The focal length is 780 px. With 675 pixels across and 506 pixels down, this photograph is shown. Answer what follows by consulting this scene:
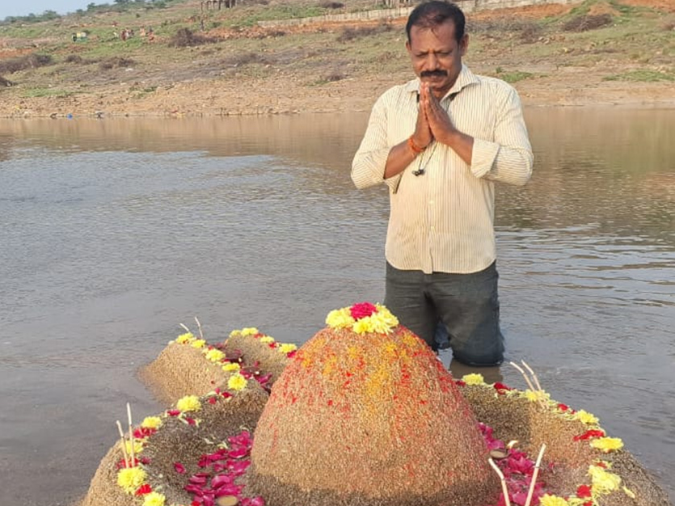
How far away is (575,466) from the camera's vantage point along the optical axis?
3.44 meters

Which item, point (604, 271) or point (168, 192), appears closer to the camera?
point (604, 271)

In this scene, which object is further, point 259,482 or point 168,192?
point 168,192

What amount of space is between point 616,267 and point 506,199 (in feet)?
13.7

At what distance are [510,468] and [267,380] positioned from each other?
2093 mm

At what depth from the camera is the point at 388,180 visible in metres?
4.06

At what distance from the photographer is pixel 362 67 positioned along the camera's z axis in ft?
105

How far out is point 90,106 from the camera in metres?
32.2

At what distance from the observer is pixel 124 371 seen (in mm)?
5854

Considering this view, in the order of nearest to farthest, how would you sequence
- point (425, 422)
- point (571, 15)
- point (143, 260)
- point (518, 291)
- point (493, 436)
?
1. point (425, 422)
2. point (493, 436)
3. point (518, 291)
4. point (143, 260)
5. point (571, 15)

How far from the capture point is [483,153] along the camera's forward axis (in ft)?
12.2

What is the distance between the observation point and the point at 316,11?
167 feet

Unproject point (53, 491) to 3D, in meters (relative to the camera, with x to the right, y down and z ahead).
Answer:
(-1.53, 1.29, 4.09)

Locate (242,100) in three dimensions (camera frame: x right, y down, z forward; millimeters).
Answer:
(-3645, -5801, 29812)

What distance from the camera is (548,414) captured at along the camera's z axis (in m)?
3.76

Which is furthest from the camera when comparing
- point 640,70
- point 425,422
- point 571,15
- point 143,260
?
point 571,15

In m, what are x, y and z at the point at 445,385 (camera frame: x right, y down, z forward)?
(0.43, 0.53, 3.12)

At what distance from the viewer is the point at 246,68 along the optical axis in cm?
3456

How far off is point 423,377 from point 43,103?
33.5m

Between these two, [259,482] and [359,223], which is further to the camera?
[359,223]

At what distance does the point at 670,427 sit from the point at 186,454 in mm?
2996

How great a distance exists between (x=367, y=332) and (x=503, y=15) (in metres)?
39.6

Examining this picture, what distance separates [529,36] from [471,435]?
3232 cm
